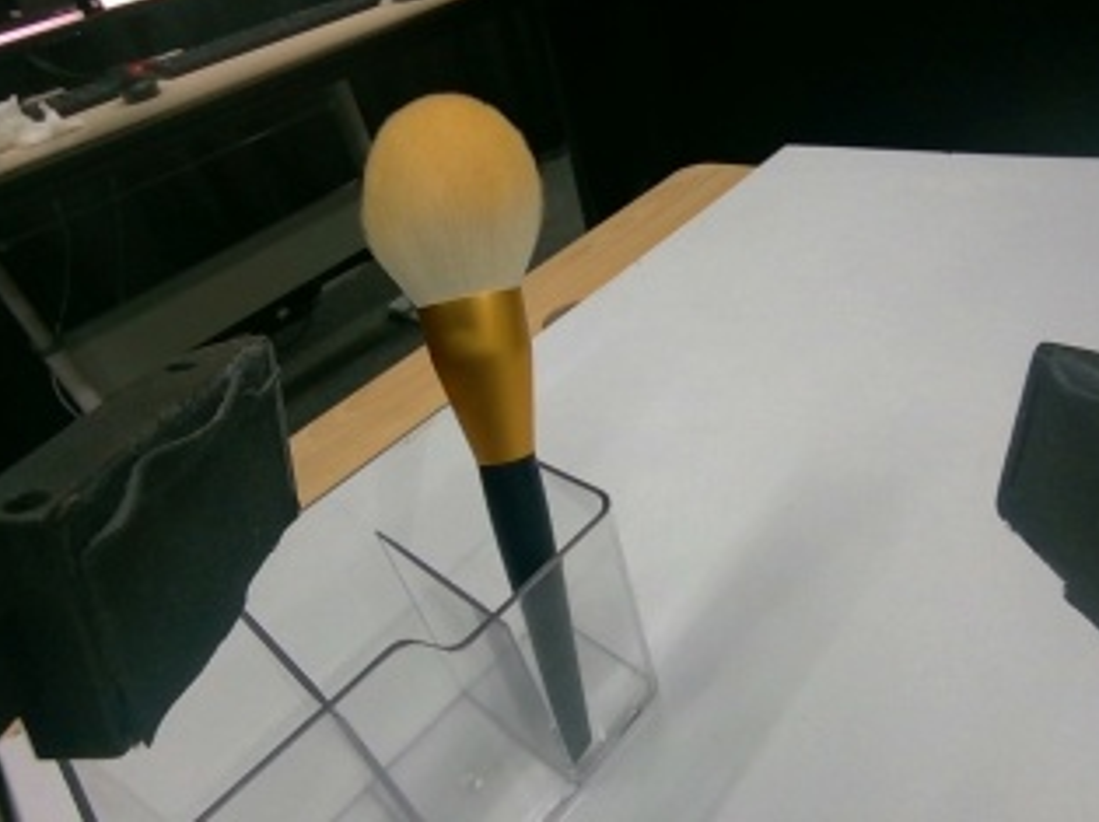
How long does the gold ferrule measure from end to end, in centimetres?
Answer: 4.4
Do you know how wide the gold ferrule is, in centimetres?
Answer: 2.3
